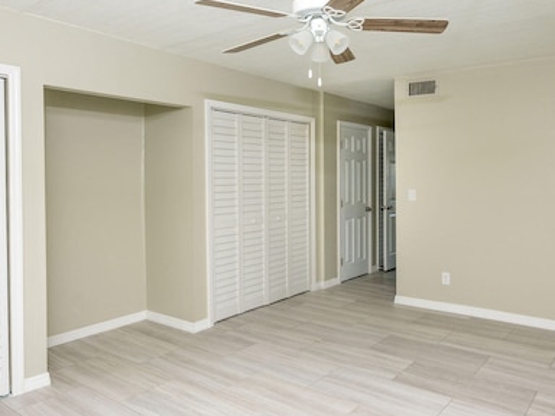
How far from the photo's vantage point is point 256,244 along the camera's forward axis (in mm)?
4779

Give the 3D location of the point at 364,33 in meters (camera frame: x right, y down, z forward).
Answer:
(0.64, -1.26, 3.26)

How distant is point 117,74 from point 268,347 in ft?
7.89

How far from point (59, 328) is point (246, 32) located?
2.82 metres

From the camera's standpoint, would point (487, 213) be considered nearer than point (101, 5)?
No

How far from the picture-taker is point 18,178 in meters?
3.00

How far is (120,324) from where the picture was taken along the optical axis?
4367mm

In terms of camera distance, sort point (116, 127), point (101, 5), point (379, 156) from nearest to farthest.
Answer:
point (101, 5) → point (116, 127) → point (379, 156)

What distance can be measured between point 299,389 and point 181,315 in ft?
5.41

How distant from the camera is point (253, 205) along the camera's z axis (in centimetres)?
472

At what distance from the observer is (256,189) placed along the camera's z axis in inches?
187

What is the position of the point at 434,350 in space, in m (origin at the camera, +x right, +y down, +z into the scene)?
(1.24, 1.12, 3.56)

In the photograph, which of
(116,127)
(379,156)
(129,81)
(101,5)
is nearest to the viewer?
(101,5)

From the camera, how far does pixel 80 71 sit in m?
3.30

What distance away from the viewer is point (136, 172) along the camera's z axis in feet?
14.7

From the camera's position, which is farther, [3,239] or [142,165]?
[142,165]

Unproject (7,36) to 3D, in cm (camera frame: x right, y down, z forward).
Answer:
(-164, -105, 294)

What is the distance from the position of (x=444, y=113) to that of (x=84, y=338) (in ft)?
12.8

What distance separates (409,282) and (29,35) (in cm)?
391

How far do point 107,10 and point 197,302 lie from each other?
246cm

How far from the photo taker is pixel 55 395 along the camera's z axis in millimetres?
3042

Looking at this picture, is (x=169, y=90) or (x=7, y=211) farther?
(x=169, y=90)

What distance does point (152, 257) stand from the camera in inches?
178
